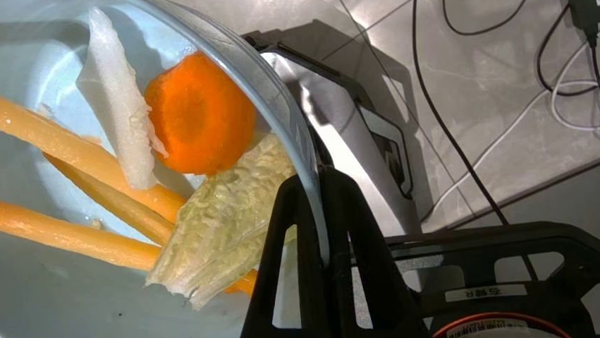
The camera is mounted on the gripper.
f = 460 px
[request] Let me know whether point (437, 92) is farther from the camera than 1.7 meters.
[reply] no
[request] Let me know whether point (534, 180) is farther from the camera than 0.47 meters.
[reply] yes
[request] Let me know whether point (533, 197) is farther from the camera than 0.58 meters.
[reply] yes
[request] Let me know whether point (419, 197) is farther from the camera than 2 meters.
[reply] no
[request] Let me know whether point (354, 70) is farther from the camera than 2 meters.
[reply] no
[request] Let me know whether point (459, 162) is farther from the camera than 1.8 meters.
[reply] no
